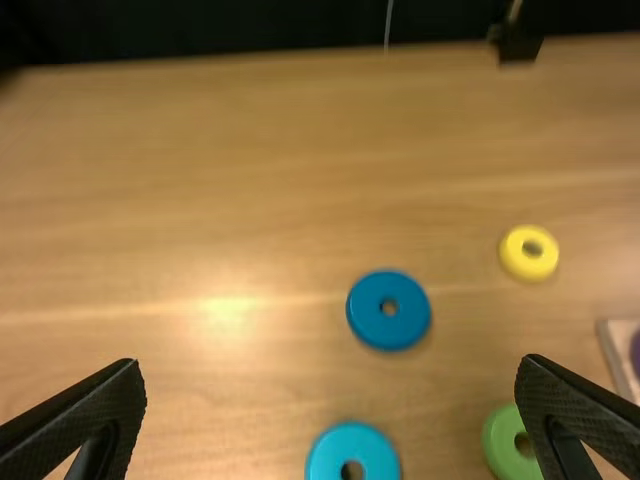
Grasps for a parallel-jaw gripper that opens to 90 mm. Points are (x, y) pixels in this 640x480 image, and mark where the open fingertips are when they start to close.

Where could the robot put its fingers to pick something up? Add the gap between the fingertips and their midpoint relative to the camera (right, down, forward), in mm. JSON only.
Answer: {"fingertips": [[490, 235], [561, 284]], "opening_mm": 70, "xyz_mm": [176, 19, 341]}

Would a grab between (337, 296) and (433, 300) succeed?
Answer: Yes

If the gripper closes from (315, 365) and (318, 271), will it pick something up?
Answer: No

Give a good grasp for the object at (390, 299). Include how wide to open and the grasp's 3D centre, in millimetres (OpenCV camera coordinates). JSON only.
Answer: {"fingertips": [[336, 297], [440, 331]], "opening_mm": 88, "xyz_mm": [52, 62, 318]}

